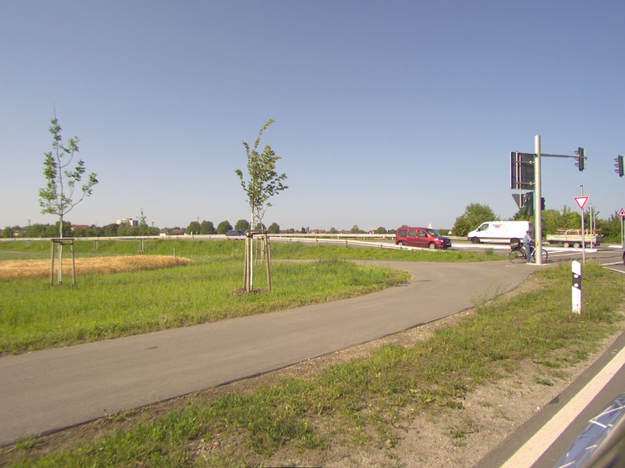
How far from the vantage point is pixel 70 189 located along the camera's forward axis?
14.1 meters

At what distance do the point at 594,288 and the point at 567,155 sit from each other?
13.3m

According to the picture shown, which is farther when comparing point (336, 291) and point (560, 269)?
point (560, 269)

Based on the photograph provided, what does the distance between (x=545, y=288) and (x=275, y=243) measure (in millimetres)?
32088

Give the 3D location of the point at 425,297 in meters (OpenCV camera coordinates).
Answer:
(2.88, 1.58, 10.16)

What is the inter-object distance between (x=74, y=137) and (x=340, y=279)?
11.0 m

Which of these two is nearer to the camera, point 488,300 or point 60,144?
point 488,300

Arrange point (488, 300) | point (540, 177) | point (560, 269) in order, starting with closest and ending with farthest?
point (488, 300)
point (560, 269)
point (540, 177)

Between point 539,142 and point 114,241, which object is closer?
point 539,142

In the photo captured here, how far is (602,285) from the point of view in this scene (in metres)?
11.2

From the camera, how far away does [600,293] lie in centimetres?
971

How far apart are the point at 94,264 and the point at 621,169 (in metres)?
32.1

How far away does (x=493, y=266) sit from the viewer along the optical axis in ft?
60.6

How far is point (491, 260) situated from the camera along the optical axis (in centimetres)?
2170

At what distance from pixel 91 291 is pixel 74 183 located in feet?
14.3

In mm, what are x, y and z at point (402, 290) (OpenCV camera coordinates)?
(2671, 1622, 11808)

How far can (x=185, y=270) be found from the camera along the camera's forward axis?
2002cm

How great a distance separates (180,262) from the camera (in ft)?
76.2

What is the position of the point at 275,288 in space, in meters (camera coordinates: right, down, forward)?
(-1.22, 1.72, 12.78)

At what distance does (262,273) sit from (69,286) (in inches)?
284

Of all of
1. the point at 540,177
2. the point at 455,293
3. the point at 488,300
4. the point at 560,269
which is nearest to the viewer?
the point at 488,300

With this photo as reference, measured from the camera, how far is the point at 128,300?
10197 millimetres

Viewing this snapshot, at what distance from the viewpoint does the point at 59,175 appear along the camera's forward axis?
13.4 m
